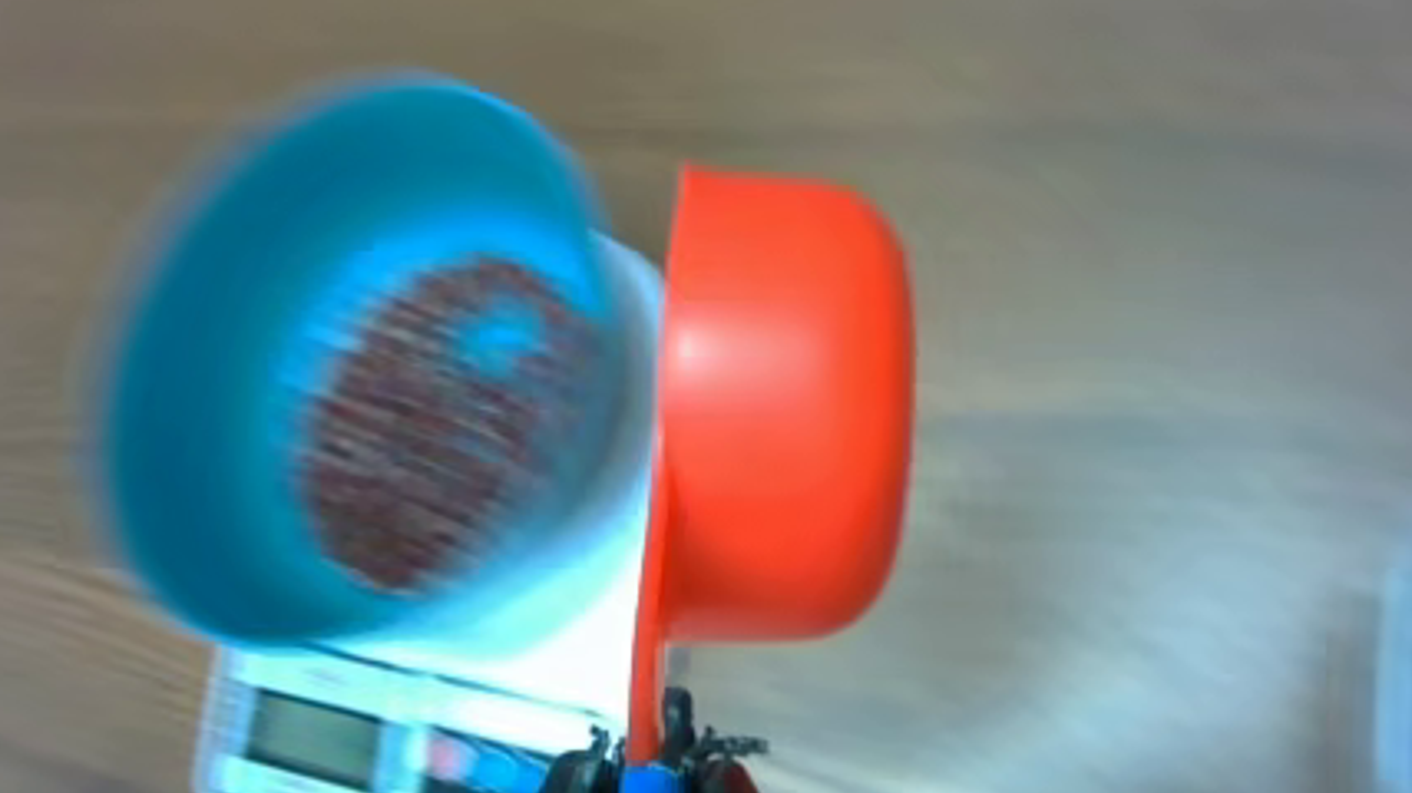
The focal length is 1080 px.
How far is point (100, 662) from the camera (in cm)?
42.2
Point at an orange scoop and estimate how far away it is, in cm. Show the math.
Position in the image: (782, 451)
Edge pixels: (656, 463), (903, 485)
Span in pixels = √((903 - 656)² + (485 - 463)²) = 248 px
Real span ≈ 2.7 cm
Distance = focal length × real span / span in pixels = 1080 × 2.7 / 248 = 11.8 cm
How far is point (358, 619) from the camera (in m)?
0.324
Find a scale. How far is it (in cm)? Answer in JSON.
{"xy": [378, 741], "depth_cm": 34.7}
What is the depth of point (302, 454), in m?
0.362
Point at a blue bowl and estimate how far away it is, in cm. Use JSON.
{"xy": [408, 176], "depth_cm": 34.9}
